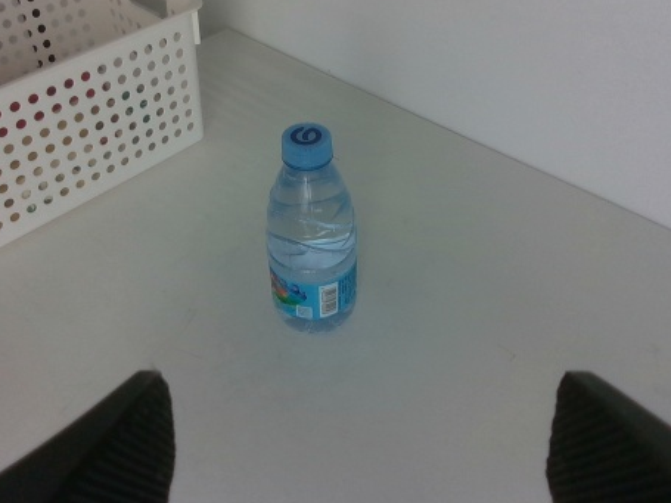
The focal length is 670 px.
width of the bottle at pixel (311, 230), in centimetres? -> 6.1 centimetres
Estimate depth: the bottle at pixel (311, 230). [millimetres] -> 436 millimetres
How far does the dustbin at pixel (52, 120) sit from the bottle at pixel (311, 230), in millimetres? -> 256 millimetres
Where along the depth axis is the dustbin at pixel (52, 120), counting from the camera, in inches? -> 21.4 inches
